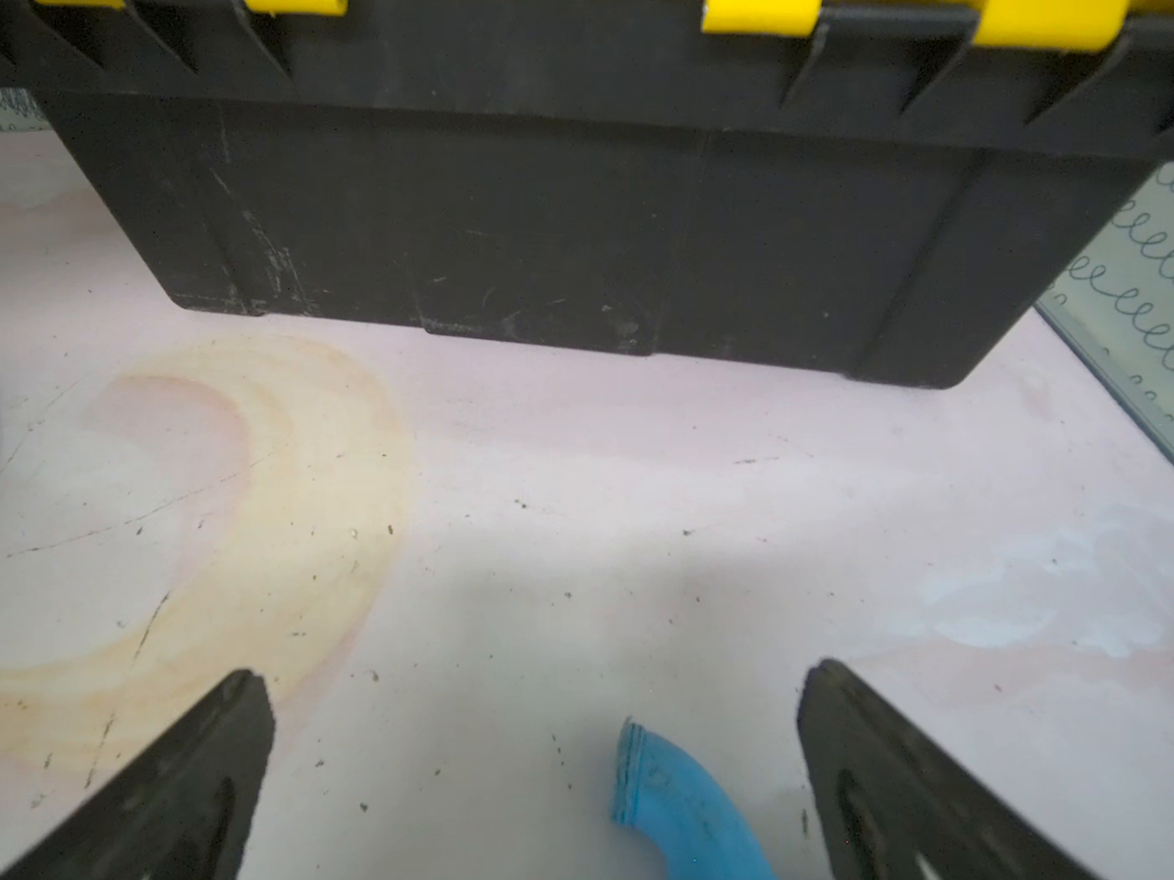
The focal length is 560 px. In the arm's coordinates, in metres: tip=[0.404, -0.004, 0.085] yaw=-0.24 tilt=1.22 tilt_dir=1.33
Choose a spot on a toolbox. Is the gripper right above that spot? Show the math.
Toolbox: pixel (560, 215)
Going straight down, the gripper lands at: (533, 786)
Offset right in the picture ≈ 0.008 m
Offset up in the picture ≈ 0.131 m
Picture right, in the arm's axes = (cos(yaw), sin(yaw)) = (cos(-0.24), sin(-0.24)) = (0.971, -0.238)
Picture up, in the arm's axes = (-sin(yaw), cos(yaw)) = (0.238, 0.971)
Move = offset right * picture right + offset up * picture up = 0.008 * (0.971, -0.238) + 0.131 * (0.238, 0.971) = (0.039, 0.125) m
Target = tip + move = (0.404, -0.004) + (0.039, 0.125) = (0.443, 0.121) m
Distance to move = sqrt(0.039^2 + 0.125^2) = 0.131 m
Lined up (within 0.02 m)? 0.131 >= 0.02, so no
